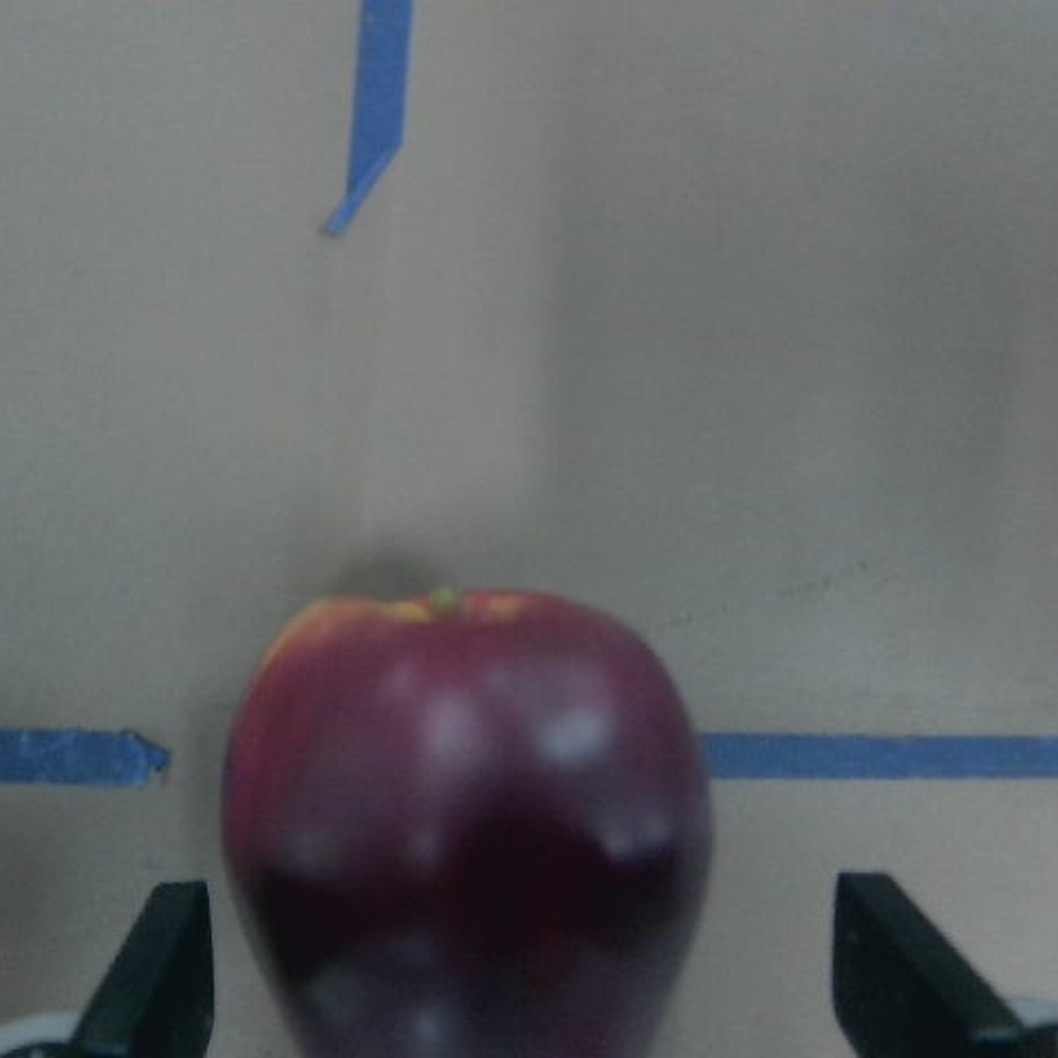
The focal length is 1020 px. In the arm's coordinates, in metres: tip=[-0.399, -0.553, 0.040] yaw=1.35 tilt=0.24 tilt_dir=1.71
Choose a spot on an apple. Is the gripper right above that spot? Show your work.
Apple: at (466, 805)
Going straight down, the gripper lands at: (493, 871)
Error right in the image ≈ -0.004 m
Error up in the image ≈ 0.011 m
Image right, in the arm's axes = (cos(yaw), sin(yaw)) = (cos(1.35), sin(1.35)) = (0.219, 0.976)
Image up, in the arm's axes = (-sin(yaw), cos(yaw)) = (-0.976, 0.219)
Move = error right × image right + error up × image up = -0.004 × (0.219, 0.976) + 0.011 × (-0.976, 0.219) = (-0.012, -0.001) m
Target = tip + move = (-0.399, -0.553) + (-0.012, -0.001) = (-0.411, -0.554) m
Distance to move = √((-0.012)² + (-0.001)²) = 0.012 m
Lined up (within 0.02 m)? 0.012 < 0.02, so yes
